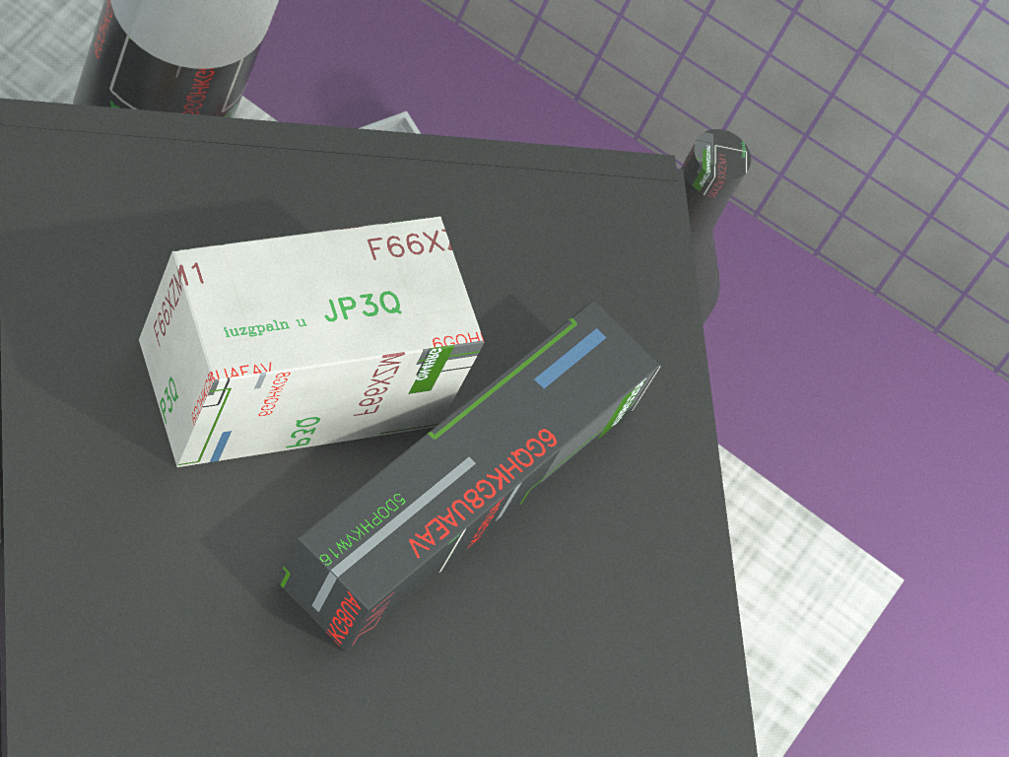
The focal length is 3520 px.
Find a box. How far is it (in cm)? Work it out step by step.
Position in the image: (308, 339)
Opposite edges: (145, 363), (473, 312)
Span in pixels = √((473 − 145)² + (363 − 312)²) = 332 px
True span ≈ 14.4 cm
Depth = focal length × true span / span in pixels = 3520 × 14.4 / 332 = 152.7 cm
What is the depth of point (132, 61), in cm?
188.3
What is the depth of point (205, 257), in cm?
146.6
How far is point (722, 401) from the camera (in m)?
2.054
